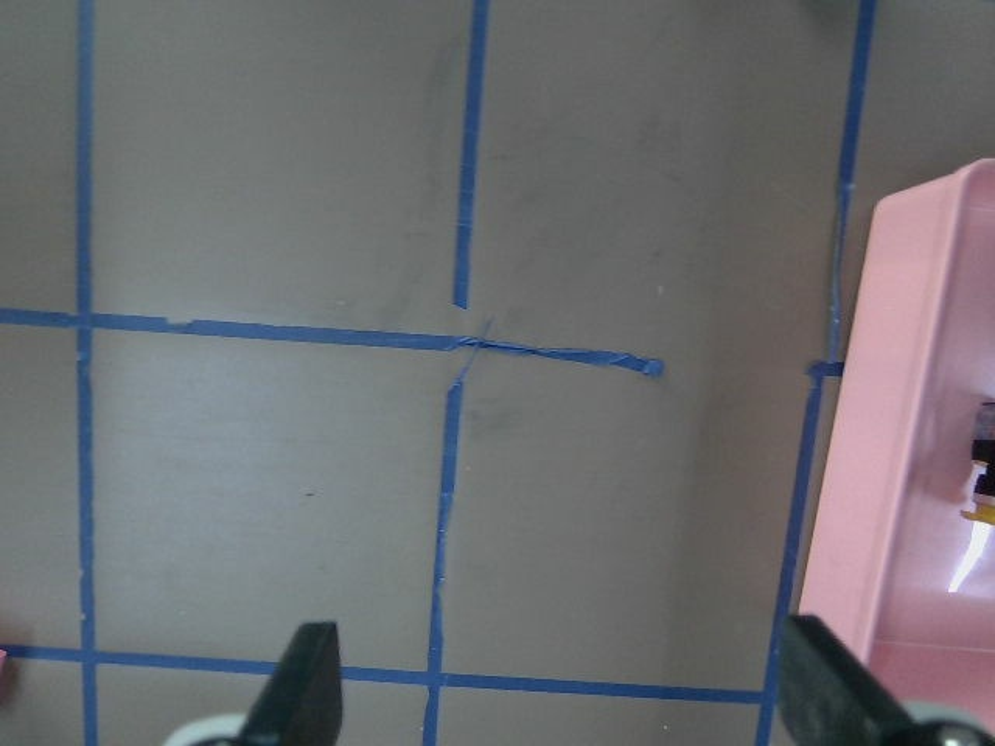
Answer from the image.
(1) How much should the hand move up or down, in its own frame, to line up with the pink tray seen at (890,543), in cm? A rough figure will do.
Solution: 6 cm down
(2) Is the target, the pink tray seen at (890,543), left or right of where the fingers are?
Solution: right
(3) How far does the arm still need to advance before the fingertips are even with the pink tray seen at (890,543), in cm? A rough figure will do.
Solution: 22 cm
